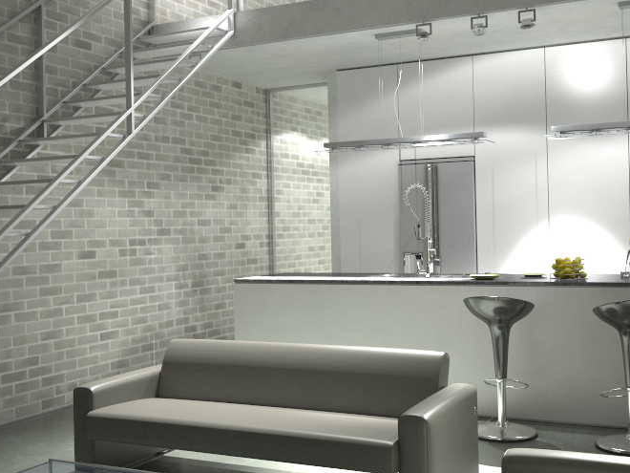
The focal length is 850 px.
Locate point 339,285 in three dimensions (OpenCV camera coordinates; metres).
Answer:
(0.19, 0.38, 6.58)

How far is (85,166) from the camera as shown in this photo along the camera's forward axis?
7.03 m

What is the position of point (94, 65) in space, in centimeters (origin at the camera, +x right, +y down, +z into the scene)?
(-187, -145, 715)

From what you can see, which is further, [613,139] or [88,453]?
[613,139]

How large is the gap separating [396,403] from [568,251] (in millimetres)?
3717

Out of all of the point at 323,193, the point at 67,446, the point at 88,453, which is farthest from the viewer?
the point at 323,193

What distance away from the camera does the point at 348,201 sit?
8.61 metres

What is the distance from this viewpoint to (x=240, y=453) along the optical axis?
4.20 meters

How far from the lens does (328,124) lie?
342 inches

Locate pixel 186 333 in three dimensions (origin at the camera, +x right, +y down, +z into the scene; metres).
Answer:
(-1.26, 0.95, 8.29)

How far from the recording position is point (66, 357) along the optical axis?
22.3ft

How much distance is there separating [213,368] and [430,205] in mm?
3697

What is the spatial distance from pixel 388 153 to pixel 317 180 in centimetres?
130

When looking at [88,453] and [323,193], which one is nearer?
[88,453]

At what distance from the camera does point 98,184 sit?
717cm

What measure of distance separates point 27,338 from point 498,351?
350 cm

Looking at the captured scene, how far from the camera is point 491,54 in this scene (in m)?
7.93

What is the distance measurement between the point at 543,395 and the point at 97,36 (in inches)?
182

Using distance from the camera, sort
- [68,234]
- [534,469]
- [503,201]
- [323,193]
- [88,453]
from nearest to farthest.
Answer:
[534,469], [88,453], [68,234], [503,201], [323,193]

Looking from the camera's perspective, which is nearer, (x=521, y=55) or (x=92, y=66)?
(x=92, y=66)

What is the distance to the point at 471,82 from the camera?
26.3ft

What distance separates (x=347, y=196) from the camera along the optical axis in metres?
8.61

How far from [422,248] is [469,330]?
7.13 ft
